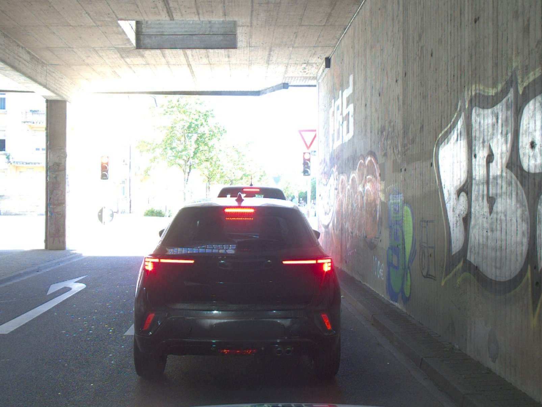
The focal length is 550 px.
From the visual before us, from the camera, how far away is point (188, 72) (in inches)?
584

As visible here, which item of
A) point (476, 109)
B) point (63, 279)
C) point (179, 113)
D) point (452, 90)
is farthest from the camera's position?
point (179, 113)

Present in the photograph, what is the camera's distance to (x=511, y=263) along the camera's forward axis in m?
4.55

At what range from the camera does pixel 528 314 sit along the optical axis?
4.28m

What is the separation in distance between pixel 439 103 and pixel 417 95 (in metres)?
0.86

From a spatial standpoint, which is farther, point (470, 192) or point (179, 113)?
point (179, 113)

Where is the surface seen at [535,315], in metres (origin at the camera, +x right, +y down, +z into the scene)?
(2.02, 0.81, 4.20)

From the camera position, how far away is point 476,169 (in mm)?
5213

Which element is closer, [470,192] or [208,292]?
[208,292]

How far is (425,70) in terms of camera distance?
260 inches

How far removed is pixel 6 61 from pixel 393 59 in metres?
8.01

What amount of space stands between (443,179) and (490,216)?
44.9 inches

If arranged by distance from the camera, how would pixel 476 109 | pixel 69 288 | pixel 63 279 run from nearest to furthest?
pixel 476 109
pixel 69 288
pixel 63 279

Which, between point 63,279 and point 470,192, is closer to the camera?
point 470,192

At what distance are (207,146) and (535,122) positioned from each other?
5298 centimetres

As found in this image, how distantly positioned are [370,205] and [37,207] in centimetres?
4317

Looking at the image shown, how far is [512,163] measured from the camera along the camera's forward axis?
14.9ft

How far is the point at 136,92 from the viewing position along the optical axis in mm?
17407

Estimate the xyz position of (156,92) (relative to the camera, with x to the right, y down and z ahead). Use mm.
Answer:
(-3657, -3370, 17413)

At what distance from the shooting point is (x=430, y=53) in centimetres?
653

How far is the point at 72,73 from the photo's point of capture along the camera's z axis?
14686 mm

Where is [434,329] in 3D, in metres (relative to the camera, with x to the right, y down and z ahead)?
(1.87, 1.37, 6.27)

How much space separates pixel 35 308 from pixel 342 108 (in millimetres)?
7408
